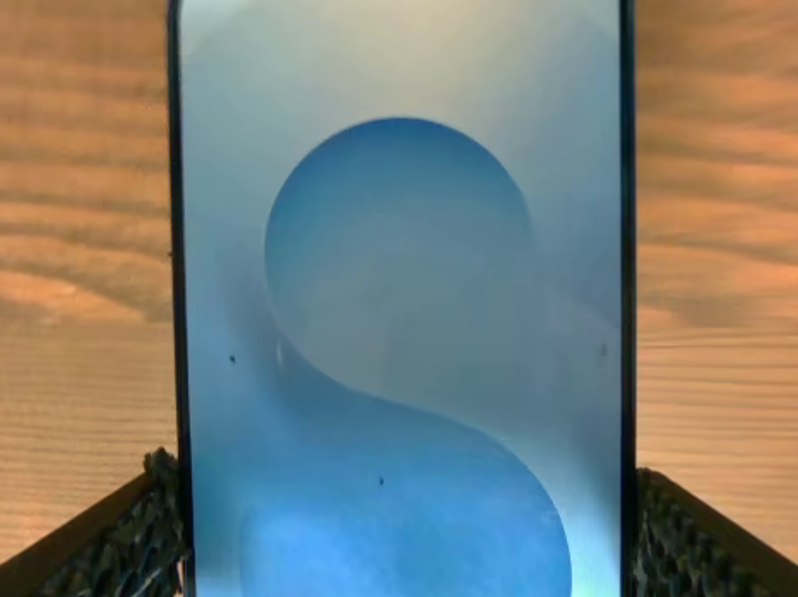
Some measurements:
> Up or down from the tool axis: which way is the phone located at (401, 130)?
up
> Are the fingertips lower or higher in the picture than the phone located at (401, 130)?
lower
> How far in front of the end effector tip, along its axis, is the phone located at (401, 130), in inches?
0.5 in
